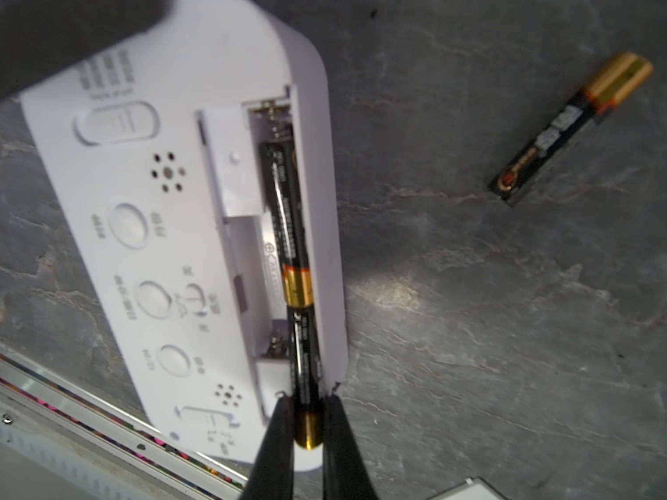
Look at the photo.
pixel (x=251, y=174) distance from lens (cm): 7
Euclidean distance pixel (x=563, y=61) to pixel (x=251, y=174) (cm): 9
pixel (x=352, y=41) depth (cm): 10
